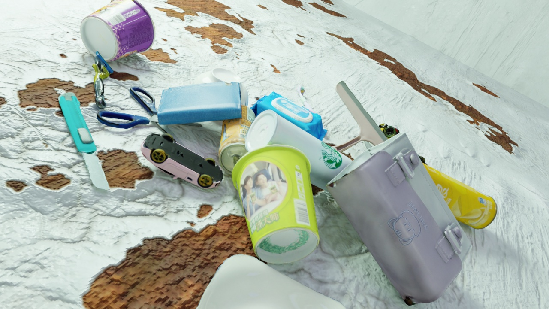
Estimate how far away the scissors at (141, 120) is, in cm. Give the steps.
Edges: (97, 118), (173, 132)
True span across the line of sight ≈ 12.5 cm
Apparent span = sqrt((173 - 97)^2 + (132 - 118)^2) = 77 px
Focal length ≈ 390 px
Depth = focal length * true span / apparent span = 390 * 12.5 / 77 = 63.3 cm
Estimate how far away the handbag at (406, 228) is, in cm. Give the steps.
Edges: (360, 154), (450, 284)
True span across the line of sight ≈ 21.9 cm
Apparent span = sqrt((450 - 360)^2 + (284 - 154)^2) = 158 px
Depth = focal length * true span / apparent span = 390 * 21.9 / 158 = 54.1 cm
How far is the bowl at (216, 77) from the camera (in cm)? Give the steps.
Edges: (195, 79), (248, 102)
True span across the line of sight ≈ 11.0 cm
Apparent span = sqrt((248 - 195)^2 + (102 - 79)^2) = 58 px
Depth = focal length * true span / apparent span = 390 * 11.0 / 58 = 74.0 cm
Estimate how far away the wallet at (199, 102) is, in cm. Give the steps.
Edges: (158, 106), (240, 99)
True span across the line of sight ≈ 13.6 cm
Apparent span = sqrt((240 - 158)^2 + (106 - 99)^2) = 82 px
Depth = focal length * true span / apparent span = 390 * 13.6 / 82 = 64.7 cm
